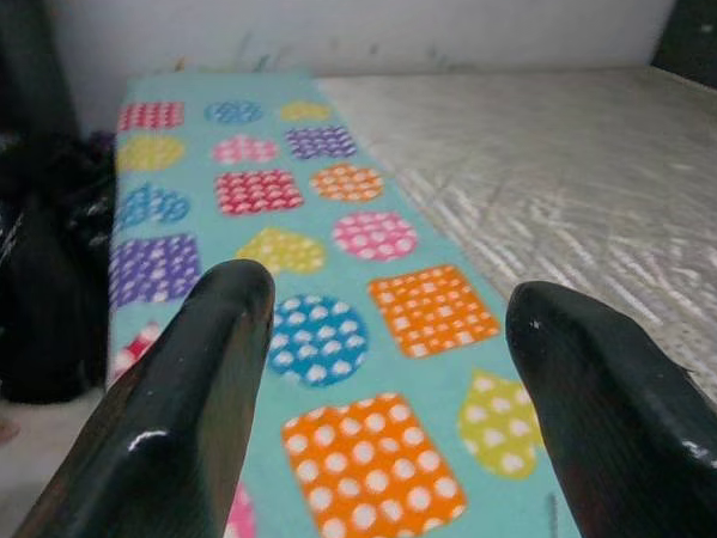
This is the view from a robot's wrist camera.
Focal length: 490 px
- viewer distance to pixel (x=249, y=145) (millimetres): 889
- nearest to cam (pixel (x=487, y=352)|pixel (x=29, y=405)): pixel (x=487, y=352)
- distance camera to pixel (x=2, y=387) (millimetres): 870
- pixel (x=666, y=185) distance from viewpoint (millimetres): 906
- camera proximity pixel (x=71, y=405) vs pixel (x=265, y=453): pixel (x=265, y=453)
- pixel (x=71, y=405)–pixel (x=249, y=145) distance (millimetres): 567
